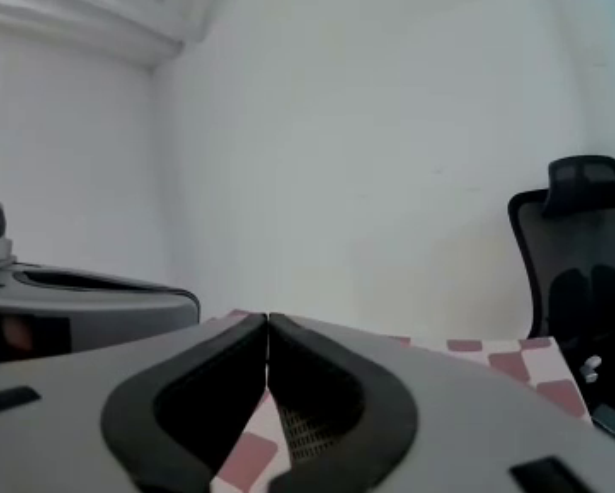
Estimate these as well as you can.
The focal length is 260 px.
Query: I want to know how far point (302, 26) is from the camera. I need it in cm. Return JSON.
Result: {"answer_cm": 87.7}
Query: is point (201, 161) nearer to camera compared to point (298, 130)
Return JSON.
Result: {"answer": false}
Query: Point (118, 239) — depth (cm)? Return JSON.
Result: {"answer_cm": 121.3}
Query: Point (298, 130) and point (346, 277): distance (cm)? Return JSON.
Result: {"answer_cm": 67.4}
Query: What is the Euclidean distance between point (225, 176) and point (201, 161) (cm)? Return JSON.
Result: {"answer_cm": 19.0}
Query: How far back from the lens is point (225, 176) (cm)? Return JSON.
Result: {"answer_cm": 124.0}
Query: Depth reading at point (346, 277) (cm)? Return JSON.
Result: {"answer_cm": 115.7}
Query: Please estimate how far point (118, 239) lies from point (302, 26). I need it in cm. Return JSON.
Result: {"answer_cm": 146.1}
